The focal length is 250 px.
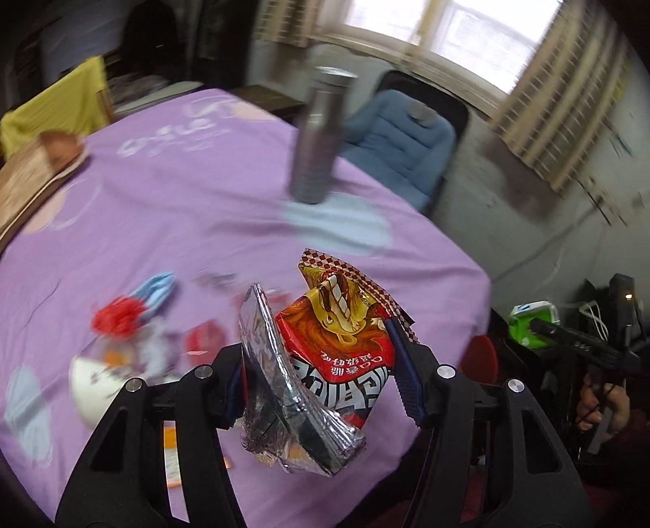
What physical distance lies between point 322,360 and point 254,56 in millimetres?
1936

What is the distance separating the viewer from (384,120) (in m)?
0.933

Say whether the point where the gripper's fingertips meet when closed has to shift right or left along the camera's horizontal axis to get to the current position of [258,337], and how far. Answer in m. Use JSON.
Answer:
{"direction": "left", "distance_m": 0.025}

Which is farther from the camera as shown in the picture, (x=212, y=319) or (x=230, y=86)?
(x=230, y=86)

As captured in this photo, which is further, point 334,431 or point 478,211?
point 478,211

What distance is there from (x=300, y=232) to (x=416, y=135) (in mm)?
822

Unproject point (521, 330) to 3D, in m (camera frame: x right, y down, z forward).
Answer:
(0.266, 0.096, 0.255)

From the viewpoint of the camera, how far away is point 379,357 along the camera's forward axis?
0.324 feet

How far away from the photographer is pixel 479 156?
0.850 metres

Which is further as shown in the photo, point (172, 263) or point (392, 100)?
point (392, 100)

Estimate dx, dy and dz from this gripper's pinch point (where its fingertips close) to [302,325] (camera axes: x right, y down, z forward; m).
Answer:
(-0.010, -0.008, -0.029)

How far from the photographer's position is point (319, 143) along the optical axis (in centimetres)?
31.2

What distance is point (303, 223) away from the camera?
0.360 metres

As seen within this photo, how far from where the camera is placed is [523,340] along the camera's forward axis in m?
0.249

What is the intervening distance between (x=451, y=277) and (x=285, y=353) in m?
0.349

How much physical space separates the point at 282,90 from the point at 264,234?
4.796 ft

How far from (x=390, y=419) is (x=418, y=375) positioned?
0.652 feet

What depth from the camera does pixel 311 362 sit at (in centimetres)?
9.0

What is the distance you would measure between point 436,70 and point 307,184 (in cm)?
91.3

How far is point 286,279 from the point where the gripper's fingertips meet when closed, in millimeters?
184

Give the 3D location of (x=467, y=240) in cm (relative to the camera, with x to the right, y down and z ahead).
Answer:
(71.3, -9.9, 112.0)

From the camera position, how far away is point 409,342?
0.095 meters

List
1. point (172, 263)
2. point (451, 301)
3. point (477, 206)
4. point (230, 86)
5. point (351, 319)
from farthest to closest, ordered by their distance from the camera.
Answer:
point (230, 86) → point (477, 206) → point (451, 301) → point (172, 263) → point (351, 319)

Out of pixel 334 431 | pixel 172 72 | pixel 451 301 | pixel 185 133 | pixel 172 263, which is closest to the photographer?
pixel 334 431

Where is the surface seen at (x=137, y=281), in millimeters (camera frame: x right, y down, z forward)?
(-239, 27, 253)

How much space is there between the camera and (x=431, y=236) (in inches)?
15.86

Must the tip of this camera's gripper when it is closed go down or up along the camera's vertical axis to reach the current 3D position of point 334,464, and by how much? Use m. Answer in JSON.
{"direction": "down", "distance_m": 0.030}
